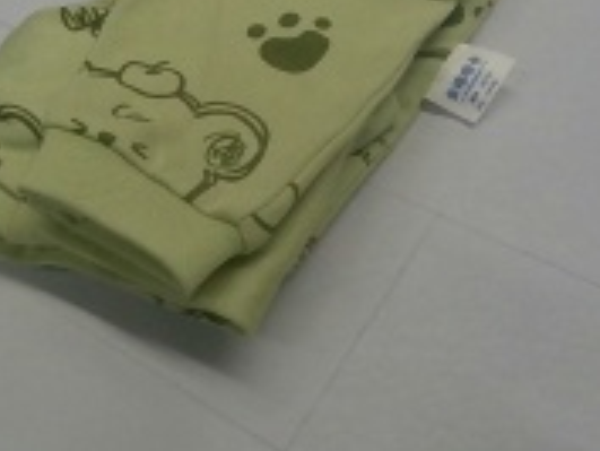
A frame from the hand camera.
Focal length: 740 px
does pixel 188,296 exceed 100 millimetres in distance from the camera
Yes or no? Yes.
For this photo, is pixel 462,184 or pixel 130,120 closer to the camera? Pixel 130,120.
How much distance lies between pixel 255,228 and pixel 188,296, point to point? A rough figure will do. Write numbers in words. Twenty-six millimetres.
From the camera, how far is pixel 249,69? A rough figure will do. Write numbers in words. Two hundred forty-nine millimetres.
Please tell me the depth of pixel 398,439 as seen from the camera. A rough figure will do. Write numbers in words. Two hundred seven millimetres.
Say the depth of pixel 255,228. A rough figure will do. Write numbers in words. Two hundred millimetres.
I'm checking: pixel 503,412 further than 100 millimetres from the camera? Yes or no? Yes.
